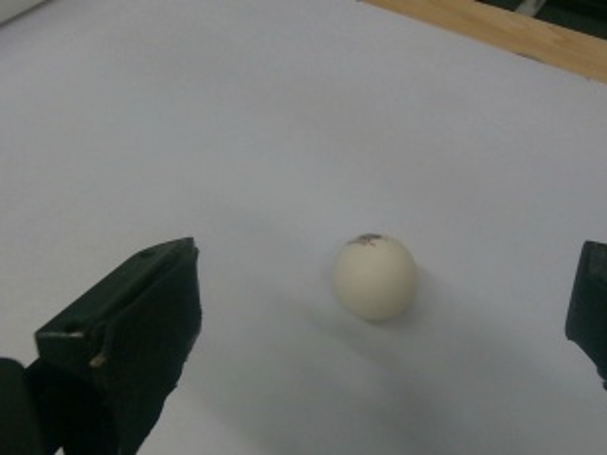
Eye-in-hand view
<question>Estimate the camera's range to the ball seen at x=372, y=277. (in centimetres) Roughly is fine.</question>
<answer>Its depth is about 19 centimetres.</answer>
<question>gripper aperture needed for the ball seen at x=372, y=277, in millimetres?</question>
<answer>Around 39 millimetres across.</answer>
